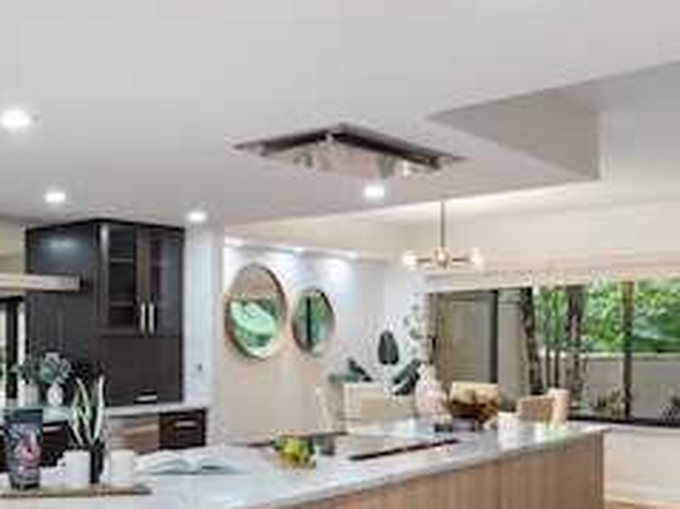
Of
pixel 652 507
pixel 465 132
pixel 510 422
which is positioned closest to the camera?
pixel 465 132

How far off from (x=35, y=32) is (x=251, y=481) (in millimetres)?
1503

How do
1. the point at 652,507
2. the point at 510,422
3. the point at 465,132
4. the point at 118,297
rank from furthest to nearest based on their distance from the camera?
the point at 652,507
the point at 118,297
the point at 510,422
the point at 465,132

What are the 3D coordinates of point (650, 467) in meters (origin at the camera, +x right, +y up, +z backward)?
(2.49, -1.83, -7.83)

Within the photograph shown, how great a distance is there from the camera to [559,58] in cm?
289

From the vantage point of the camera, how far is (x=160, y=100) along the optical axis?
9.94 feet

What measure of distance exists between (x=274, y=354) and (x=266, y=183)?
3.28 meters

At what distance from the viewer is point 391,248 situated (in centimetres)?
901

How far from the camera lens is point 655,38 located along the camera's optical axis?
2776 millimetres

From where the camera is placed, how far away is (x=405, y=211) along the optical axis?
8.56 metres

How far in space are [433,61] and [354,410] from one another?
5677 millimetres

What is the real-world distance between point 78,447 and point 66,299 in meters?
3.32

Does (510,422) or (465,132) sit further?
(510,422)

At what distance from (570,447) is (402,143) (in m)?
1.70

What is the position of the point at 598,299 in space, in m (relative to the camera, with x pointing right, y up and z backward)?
(2.19, -0.46, -8.37)

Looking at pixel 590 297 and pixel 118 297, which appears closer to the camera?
pixel 118 297

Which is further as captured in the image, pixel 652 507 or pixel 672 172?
pixel 652 507

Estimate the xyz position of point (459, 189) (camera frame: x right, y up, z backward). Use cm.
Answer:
(60, 33, -504)

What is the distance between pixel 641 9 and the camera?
2.54 m

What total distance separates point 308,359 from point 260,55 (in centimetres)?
576

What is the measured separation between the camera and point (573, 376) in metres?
8.42

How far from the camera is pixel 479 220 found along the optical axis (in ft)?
28.6

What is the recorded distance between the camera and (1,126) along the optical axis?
3.21 meters
